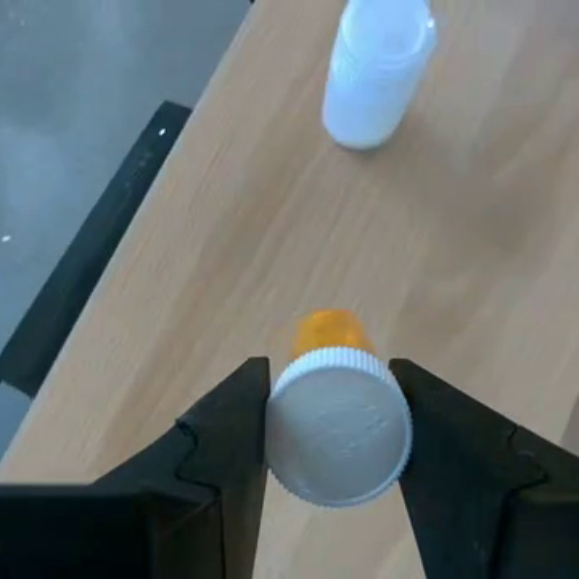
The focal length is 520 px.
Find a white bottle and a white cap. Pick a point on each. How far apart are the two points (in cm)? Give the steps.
White bottle: pixel (385, 45), depth: about 16.8 cm
White cap: pixel (338, 417), depth: about 8.6 cm
Offset in the image plane: about 10.3 cm
Depth offset = 16.8 - 8.6 = 8.2 cm
Distance = sqrt(offset in the image plane^2 + depth offset^2) = sqrt(10.3^2 + 8.2^2) = 13.2 cm
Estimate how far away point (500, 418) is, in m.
0.078
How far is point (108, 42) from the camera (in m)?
1.296
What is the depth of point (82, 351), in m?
0.207
